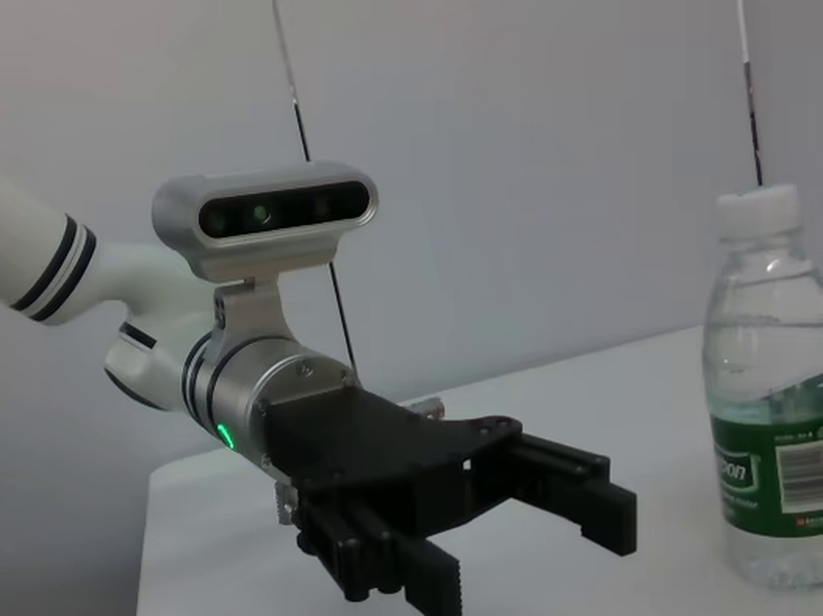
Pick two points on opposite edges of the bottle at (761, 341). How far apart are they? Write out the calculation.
True span ~ 18.0 cm
Edge pixels: (761, 188), (761, 585)
Span in the image = 585 - 188 = 397 px
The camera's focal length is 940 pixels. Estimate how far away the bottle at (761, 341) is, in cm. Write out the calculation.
Depth = focal length * true span / span in the image = 940 * 18.0 / 397 = 42.6 cm
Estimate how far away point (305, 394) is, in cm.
40.6
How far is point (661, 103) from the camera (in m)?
0.851
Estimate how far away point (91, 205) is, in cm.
79.7
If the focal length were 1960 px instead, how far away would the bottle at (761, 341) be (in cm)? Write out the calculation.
Depth = focal length * true span / span in the image = 1960 * 18.0 / 397 = 88.9 cm
